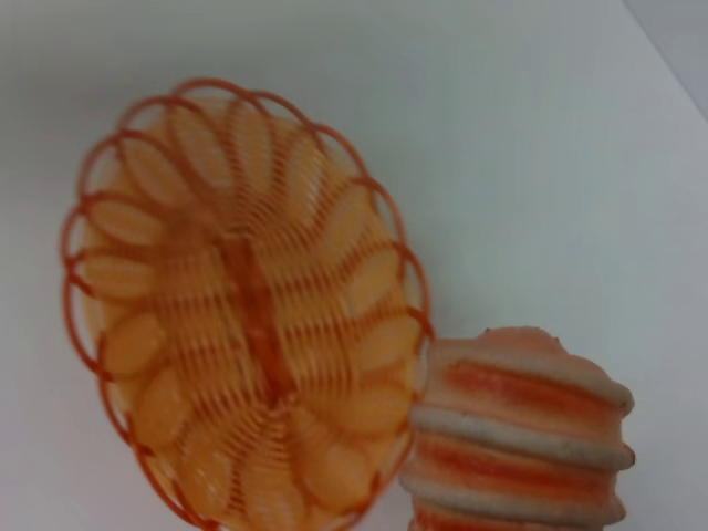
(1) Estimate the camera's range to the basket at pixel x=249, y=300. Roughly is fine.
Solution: About 29 centimeters.
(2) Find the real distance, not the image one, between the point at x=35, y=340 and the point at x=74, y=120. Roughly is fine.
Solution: About 10 centimeters.
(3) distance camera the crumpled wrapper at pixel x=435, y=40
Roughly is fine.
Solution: There isn't a crumpled wrapper in this view.
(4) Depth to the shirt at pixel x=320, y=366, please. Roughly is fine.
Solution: No shirt in view, so I can't say.
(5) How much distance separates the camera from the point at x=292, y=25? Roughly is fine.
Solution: About 35 centimeters.
